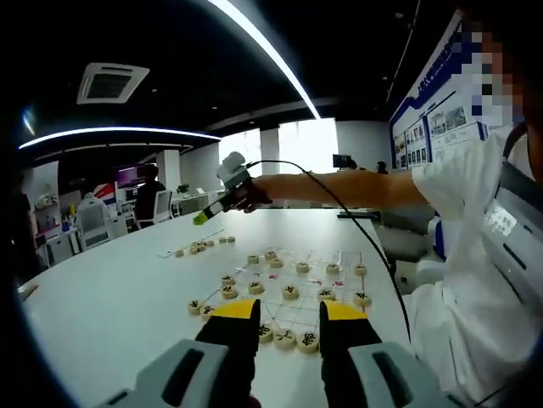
What's nearer the camera in this picture, the spot at pixel (266, 184) or the spot at pixel (386, 199)?
The spot at pixel (386, 199).
What depth does the camera see the spot at pixel (418, 223) at in mm?
1015 millimeters.
How far away from the viewer does the spot at pixel (387, 240) sit in mm?
1049 millimeters.
need distance the spot at pixel (387, 240) to the spot at pixel (386, 199)
Use mm.
849 millimeters.
What's the range from the camera to the spot at pixel (219, 280) in mm?
331 millimeters.
Would you say the spot at pixel (380, 155) lies more than 2600 millimeters from where the camera is?
Yes.
Report the depth value at the spot at pixel (203, 144). Use mm.
5629 millimeters.
